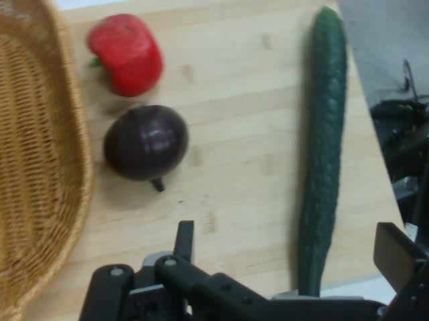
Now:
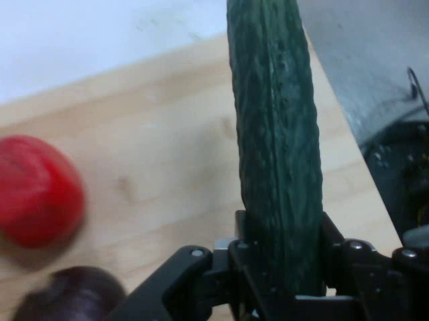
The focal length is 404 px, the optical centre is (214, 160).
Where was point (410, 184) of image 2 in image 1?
[391, 153]
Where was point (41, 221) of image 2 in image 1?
[140, 71]
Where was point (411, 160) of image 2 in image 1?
[395, 132]
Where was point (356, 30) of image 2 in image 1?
[365, 25]
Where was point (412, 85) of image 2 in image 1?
[406, 77]
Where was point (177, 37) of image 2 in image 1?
out of view
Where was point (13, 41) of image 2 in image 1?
out of view
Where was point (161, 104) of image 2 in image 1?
[220, 18]
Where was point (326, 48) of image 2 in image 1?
hidden
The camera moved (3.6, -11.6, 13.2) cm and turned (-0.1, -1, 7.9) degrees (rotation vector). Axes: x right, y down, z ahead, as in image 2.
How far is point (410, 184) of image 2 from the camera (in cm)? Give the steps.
In image 1: (391, 153)
Lens distortion: small
Without the rotation = (391, 153) rotated by (0.1, 1, -7.9) degrees = (397, 127)
Shift in y = 127 − 184 = -57 px
Pixels from centre = 127 − 160 = -33 px
Depth = (focal length × move down − pixels from centre × move ahead) / shift = (404 × (-11.6) − (-33) × 13.2) / (-57) = (-4686.4 − (-435.6)) / (-57) = -4250.8 / (-57) = 74.6 cm
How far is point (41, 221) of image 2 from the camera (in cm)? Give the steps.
In image 1: (140, 71)
Lens distortion: small
Without the rotation = (140, 71) rotated by (0.1, 1, -7.9) degrees = (136, 81)
Shift in y = 81 − 221 = -140 px
Pixels from centre = 81 − 160 = -79 px
Depth = (focal length × move down − pixels from centre × move ahead) / shift = (404 × (-11.6) − (-79) × 13.2) / (-140) = (-4686.4 − (-1042.8)) / (-140) = -3643.6 / (-140) = 26.0 cm
